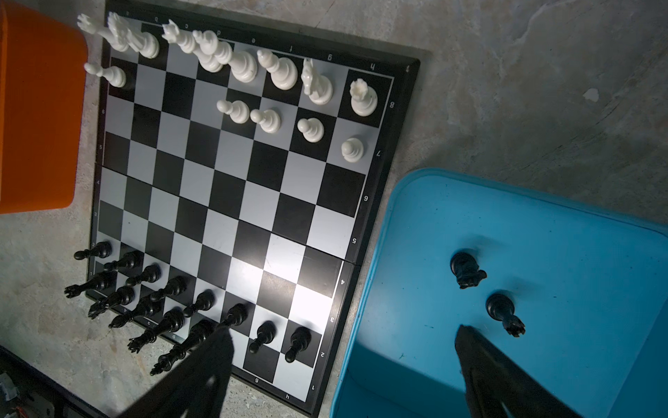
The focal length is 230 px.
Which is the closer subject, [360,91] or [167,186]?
[360,91]

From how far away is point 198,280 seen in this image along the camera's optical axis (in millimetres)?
218

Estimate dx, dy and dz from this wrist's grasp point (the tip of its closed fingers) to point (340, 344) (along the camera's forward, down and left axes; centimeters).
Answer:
(11.1, 6.3, 0.2)

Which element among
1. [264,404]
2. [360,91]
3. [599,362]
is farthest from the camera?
[264,404]

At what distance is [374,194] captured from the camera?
0.564 feet

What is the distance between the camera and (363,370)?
0.205 meters

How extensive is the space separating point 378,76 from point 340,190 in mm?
79

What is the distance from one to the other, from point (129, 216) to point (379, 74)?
0.858 feet

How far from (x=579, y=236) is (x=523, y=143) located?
68 mm

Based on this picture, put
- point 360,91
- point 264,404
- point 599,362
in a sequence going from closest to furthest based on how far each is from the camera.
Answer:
point 360,91
point 599,362
point 264,404

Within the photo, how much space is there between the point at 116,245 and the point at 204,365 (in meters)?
0.241

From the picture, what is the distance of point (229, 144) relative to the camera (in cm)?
19.5

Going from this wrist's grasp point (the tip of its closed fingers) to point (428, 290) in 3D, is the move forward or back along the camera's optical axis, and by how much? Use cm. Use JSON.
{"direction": "forward", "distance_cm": 9.0}

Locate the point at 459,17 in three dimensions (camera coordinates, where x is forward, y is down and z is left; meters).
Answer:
(0.161, -0.121, -0.080)

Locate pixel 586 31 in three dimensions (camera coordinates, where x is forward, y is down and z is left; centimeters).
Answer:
(14.6, -10.2, -15.2)

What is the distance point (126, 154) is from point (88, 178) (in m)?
0.086

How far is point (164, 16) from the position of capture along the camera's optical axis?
0.196 meters

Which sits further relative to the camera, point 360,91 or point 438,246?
point 438,246

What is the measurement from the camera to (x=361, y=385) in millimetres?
207

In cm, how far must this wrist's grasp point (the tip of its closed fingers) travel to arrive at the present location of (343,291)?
9.3

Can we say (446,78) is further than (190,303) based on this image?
No

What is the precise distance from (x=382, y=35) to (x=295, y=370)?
0.264 m

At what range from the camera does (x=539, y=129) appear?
6.21 inches

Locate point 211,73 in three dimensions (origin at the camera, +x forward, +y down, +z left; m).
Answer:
(0.191, -0.101, 0.108)

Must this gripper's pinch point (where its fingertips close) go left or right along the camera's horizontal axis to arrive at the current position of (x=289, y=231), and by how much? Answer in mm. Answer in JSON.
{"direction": "left", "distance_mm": 43}

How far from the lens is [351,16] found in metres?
0.177

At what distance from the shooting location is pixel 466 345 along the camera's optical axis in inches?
3.14
